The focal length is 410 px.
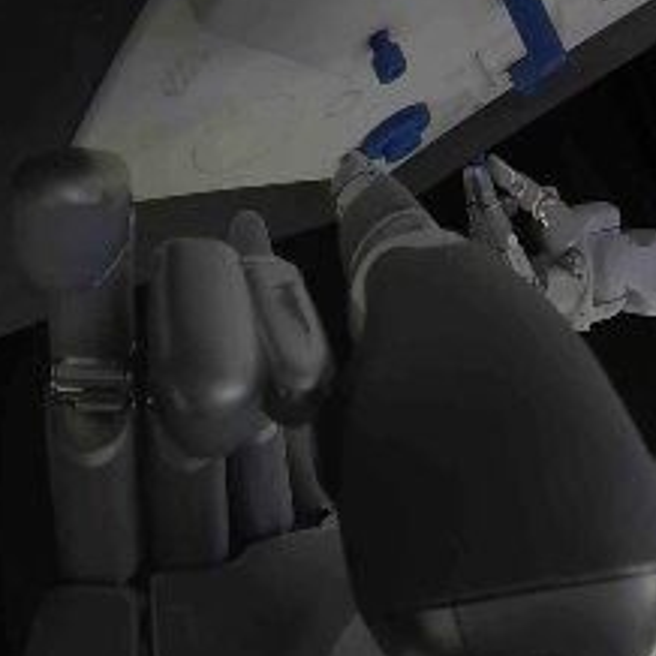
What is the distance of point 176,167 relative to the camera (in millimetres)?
176

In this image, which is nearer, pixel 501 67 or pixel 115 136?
pixel 115 136

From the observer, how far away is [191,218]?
263 mm

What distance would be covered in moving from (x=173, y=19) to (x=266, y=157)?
13.0 cm

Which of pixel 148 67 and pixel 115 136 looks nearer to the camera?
pixel 148 67

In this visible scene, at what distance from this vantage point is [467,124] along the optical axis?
445mm

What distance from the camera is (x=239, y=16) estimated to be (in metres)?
0.09

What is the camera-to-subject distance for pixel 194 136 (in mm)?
162

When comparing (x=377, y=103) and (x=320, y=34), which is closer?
(x=320, y=34)

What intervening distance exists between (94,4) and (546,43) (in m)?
0.17

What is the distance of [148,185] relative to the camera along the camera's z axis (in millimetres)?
176

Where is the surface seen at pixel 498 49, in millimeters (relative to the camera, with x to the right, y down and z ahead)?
(115, -151, 232)

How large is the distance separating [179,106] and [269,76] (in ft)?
0.13

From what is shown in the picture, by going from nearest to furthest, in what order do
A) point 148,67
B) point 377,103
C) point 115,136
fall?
1. point 148,67
2. point 115,136
3. point 377,103

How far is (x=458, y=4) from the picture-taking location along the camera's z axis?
0.14m

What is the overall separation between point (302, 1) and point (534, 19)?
10.6 centimetres

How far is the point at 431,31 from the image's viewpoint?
154 millimetres

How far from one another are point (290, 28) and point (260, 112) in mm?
71

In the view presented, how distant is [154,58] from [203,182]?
0.10 meters

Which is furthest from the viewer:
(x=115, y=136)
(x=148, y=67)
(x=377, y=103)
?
(x=377, y=103)

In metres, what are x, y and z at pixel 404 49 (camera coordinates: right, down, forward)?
(0.033, -0.099, 0.160)

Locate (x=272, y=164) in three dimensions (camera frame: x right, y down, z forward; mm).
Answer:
(-35, -80, 239)

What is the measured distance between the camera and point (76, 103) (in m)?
0.11
